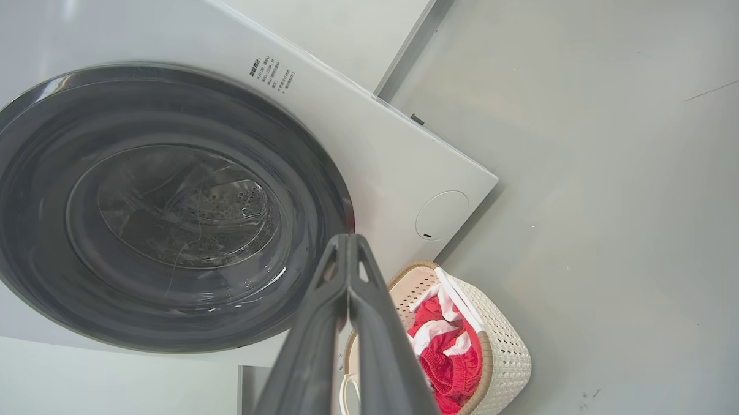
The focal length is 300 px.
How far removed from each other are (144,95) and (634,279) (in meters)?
0.609

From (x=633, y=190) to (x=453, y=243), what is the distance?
0.309 metres

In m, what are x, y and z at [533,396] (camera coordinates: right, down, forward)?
(0.233, 0.267, 0.401)

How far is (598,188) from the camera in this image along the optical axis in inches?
17.58

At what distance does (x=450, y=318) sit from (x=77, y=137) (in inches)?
22.08

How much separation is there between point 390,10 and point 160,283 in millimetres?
914

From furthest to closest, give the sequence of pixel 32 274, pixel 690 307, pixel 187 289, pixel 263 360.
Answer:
pixel 263 360, pixel 187 289, pixel 32 274, pixel 690 307

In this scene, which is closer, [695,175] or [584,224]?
[695,175]

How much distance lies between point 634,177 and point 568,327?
0.225 metres

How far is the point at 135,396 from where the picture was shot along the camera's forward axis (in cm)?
96.0

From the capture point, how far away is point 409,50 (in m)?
1.066

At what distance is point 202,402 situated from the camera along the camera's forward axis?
3.513 feet

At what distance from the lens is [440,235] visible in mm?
573

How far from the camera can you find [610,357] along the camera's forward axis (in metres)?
0.350

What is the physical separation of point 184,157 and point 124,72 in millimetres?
126

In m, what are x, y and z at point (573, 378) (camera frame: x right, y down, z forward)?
(0.267, 0.223, 0.372)

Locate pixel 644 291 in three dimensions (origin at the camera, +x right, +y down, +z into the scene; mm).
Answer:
(330, 100, 350)

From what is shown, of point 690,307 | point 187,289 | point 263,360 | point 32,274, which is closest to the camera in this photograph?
point 690,307

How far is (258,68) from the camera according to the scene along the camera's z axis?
0.370m

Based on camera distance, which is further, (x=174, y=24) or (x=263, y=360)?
(x=263, y=360)

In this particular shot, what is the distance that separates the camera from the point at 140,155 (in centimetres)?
38.9

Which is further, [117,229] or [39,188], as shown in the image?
[117,229]

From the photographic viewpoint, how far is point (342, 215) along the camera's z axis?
457mm
